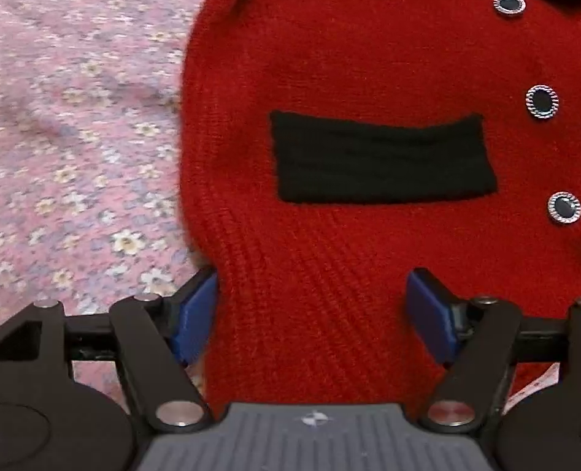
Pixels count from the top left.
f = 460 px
1. What distance separates the bed at column 10, row 30 from the camera, in metres?
0.228 meters
2. which is deeper the red cardigan at column 378, row 79 or point column 265, row 299
The red cardigan at column 378, row 79
3. How much distance separates the camera from point column 203, row 143, in metres?
0.178 meters
4. what is distance of point column 470, row 310 to the camera
Measure in metres.
0.105 meters
5. Which sits in front relative to the camera, point column 208, row 68 or point column 397, row 326?
Point column 397, row 326
